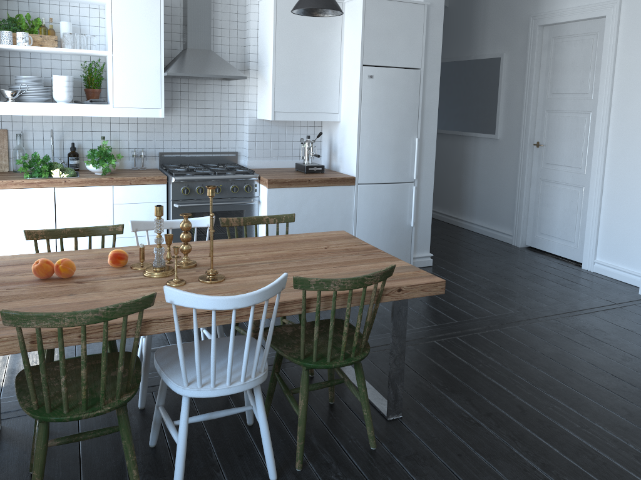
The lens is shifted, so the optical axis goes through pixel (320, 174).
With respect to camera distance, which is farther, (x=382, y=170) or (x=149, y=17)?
(x=382, y=170)

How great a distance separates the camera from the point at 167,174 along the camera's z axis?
4.39 metres

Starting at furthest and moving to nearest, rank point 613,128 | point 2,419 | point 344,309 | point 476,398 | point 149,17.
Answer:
point 613,128 → point 149,17 → point 344,309 → point 476,398 → point 2,419

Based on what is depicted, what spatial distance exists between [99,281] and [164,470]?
0.81 m

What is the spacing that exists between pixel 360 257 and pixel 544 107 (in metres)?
3.77

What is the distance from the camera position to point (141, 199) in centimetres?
428

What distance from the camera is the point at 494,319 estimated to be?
3912mm

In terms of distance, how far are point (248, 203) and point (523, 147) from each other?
3.17 m

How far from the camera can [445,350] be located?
3395 mm

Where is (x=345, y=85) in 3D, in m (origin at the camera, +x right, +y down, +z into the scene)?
(0.21, -0.77, 4.79)

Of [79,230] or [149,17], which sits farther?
[149,17]

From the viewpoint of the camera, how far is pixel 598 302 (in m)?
4.33

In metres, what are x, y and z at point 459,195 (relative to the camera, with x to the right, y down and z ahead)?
(1.75, 0.27, 6.92)

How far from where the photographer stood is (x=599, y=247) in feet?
16.8

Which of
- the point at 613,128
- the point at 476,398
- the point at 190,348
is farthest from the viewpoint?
the point at 613,128

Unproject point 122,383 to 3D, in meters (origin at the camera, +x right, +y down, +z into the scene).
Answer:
(-0.73, 0.77, 2.02)

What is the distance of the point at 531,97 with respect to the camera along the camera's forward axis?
18.9ft

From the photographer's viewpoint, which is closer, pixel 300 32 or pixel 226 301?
pixel 226 301

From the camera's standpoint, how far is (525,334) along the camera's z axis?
3.68 m

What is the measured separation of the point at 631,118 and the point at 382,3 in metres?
2.40

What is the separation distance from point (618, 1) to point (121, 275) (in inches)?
184

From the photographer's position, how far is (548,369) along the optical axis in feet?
10.5

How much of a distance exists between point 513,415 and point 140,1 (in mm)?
3729
